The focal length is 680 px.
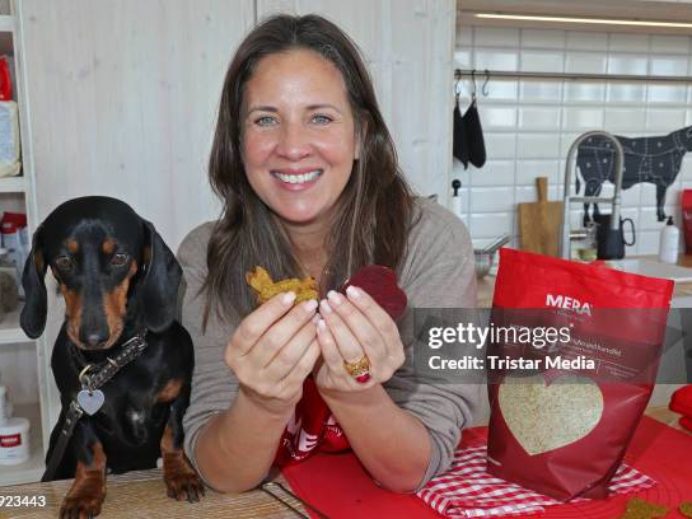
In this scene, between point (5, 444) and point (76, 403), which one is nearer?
point (76, 403)

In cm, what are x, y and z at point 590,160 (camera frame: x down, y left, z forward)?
(-37, -92, 257)

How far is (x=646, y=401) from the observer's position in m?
0.80

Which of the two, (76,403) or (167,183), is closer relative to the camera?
(76,403)

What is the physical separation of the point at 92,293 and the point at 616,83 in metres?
2.26

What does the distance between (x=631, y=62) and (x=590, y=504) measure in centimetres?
222

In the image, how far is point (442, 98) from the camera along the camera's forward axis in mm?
1942

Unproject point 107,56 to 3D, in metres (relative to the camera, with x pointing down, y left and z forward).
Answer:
(-0.49, 0.58, 1.65)

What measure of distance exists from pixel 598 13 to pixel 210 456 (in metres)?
2.00

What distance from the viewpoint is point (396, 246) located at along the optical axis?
1.09 m

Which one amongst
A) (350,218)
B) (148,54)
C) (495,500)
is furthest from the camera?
(148,54)

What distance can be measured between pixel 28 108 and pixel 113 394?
94 centimetres

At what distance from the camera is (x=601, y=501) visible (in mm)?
812

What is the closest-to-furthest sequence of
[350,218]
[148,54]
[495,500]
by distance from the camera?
[495,500], [350,218], [148,54]

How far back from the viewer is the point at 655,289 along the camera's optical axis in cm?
76

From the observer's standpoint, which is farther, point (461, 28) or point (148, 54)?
point (461, 28)

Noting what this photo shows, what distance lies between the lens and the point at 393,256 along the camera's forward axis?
108 centimetres

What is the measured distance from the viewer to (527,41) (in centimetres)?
245

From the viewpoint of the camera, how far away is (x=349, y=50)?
3.55 feet

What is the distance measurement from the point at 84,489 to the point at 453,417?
0.49 meters

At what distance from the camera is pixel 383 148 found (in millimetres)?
1151

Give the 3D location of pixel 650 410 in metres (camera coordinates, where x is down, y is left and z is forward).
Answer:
(0.24, -0.49, 1.09)

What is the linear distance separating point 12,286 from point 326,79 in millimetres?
1159
